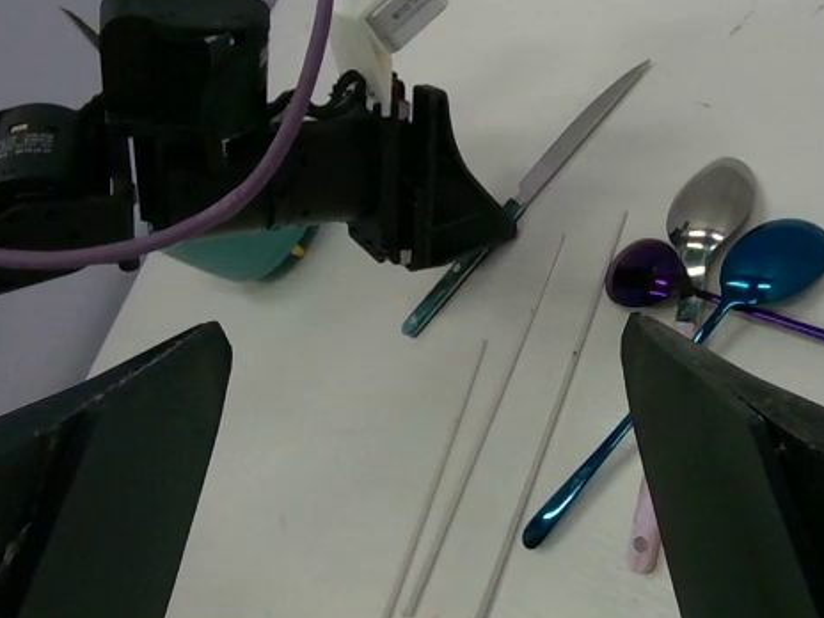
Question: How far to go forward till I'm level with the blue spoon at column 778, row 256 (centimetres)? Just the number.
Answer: 12

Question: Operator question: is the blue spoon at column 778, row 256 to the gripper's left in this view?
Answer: No

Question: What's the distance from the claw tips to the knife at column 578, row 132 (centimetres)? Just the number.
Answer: 32

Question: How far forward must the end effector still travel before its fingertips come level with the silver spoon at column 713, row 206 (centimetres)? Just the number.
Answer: 16

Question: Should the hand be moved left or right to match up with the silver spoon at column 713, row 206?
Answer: right

